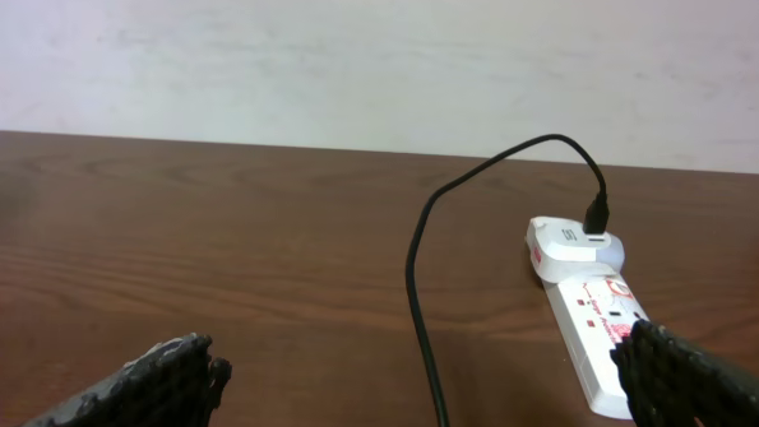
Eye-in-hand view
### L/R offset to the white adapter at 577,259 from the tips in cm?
right by 14.5 centimetres

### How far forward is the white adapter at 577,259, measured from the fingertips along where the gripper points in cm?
around 23.2 centimetres

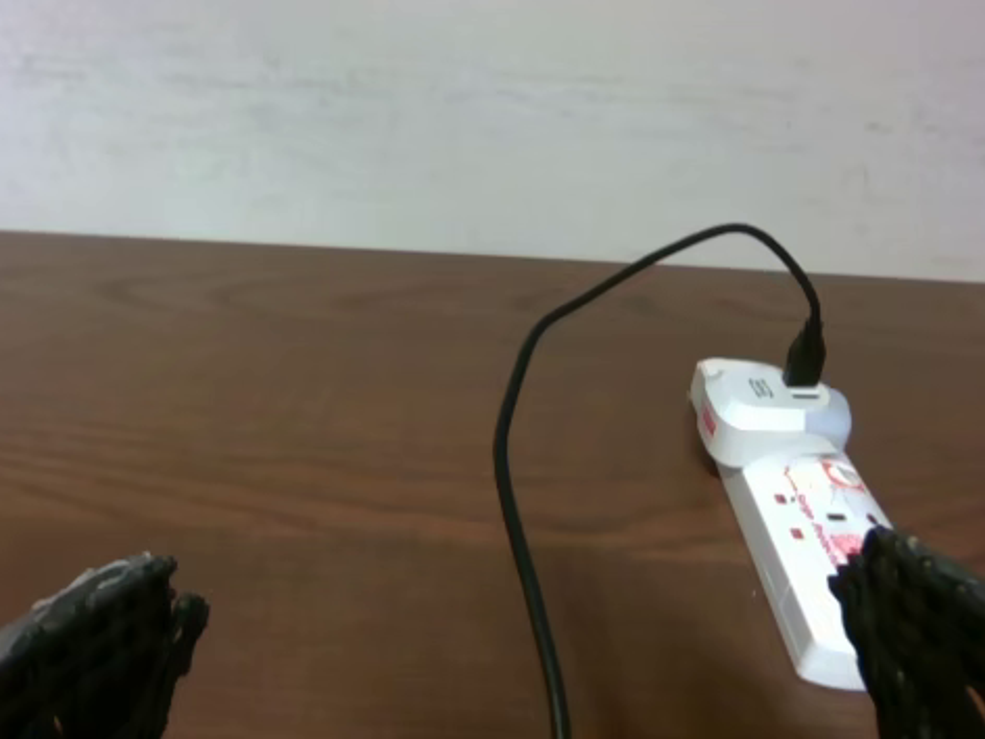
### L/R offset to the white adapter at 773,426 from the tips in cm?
right by 14.4 centimetres

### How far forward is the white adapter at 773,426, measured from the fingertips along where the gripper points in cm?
around 23.3 centimetres

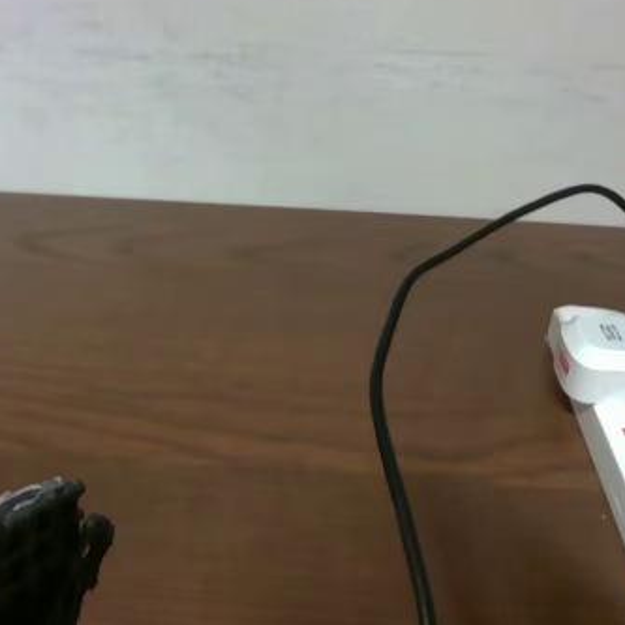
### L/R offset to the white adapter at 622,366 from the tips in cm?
right by 14.5 centimetres

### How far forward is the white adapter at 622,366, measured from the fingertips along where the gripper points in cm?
around 23.3 centimetres

